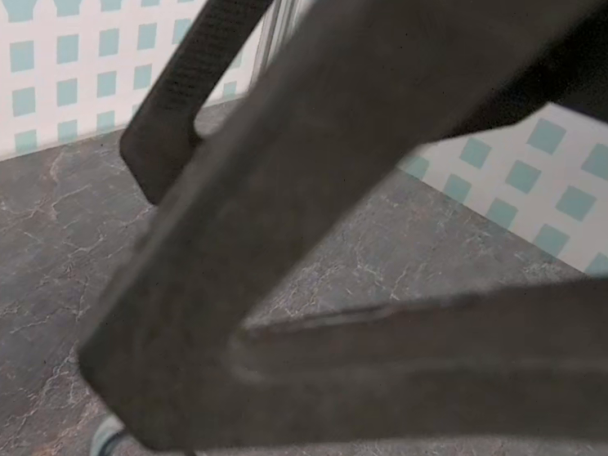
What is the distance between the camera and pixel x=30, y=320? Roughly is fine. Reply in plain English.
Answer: About 40 cm.
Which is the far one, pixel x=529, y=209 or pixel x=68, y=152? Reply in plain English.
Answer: Pixel x=529, y=209 is the more distant one.
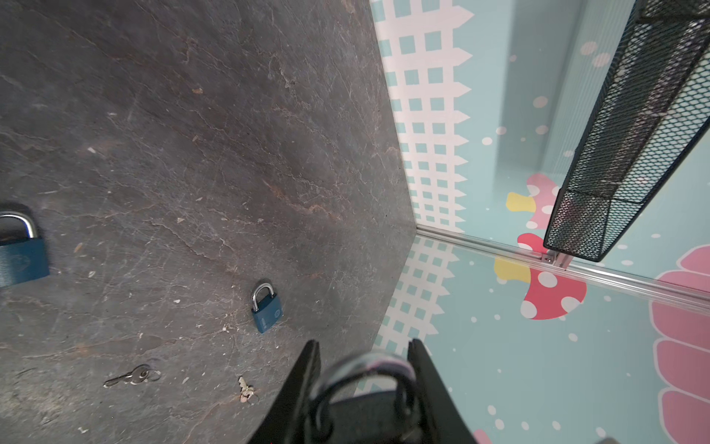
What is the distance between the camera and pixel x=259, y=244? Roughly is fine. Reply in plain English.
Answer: About 32 cm.
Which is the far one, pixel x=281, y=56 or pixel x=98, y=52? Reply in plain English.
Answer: Pixel x=281, y=56 is the more distant one.
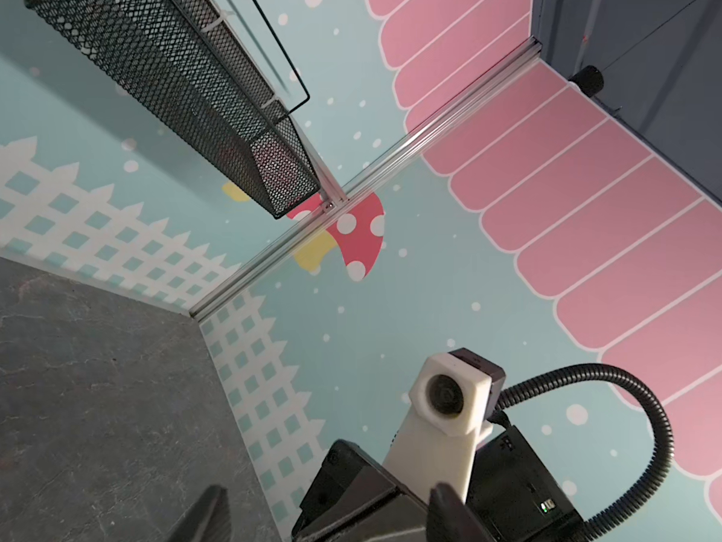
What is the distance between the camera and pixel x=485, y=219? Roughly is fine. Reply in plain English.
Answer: About 84 cm.
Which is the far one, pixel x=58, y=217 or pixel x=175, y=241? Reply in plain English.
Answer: Pixel x=175, y=241 is the more distant one.
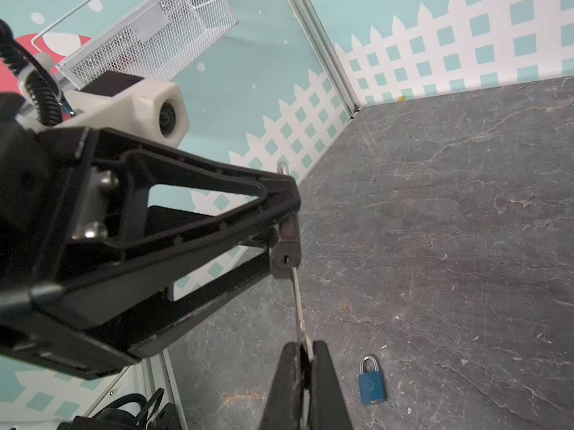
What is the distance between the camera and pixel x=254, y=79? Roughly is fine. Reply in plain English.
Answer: About 64 cm.
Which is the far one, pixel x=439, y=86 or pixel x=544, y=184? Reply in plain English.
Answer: Pixel x=439, y=86 is the more distant one.
